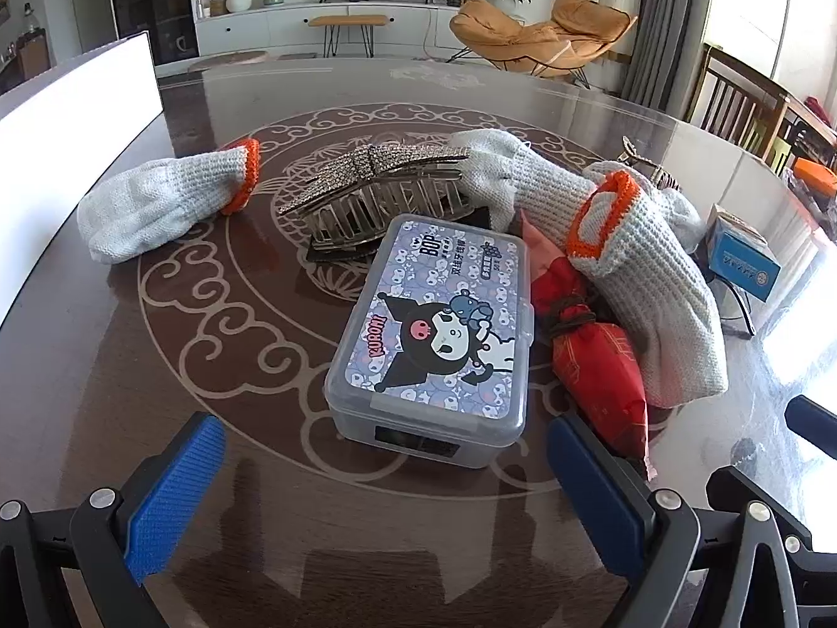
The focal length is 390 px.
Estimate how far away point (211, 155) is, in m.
0.18
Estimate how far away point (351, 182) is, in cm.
16.1
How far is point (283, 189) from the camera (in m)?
0.23
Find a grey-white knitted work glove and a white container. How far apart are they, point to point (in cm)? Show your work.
Grey-white knitted work glove: at (142, 208), depth ≈ 16.7 cm
White container: at (428, 369), depth ≈ 11.2 cm
Gap across the image ≈ 15.3 cm
Depth gap = 16.7 - 11.2 = 5.5 cm
Distance = √(gap across the image² + depth gap²) = √(15.3² + 5.5²) = 16.3 cm
